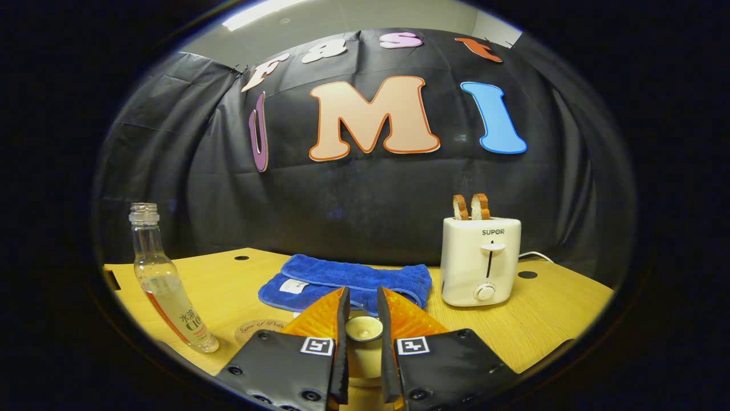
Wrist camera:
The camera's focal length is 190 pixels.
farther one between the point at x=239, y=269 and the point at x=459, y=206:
the point at x=239, y=269
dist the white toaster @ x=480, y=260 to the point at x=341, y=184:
16.2 inches
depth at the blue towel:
13.0 inches
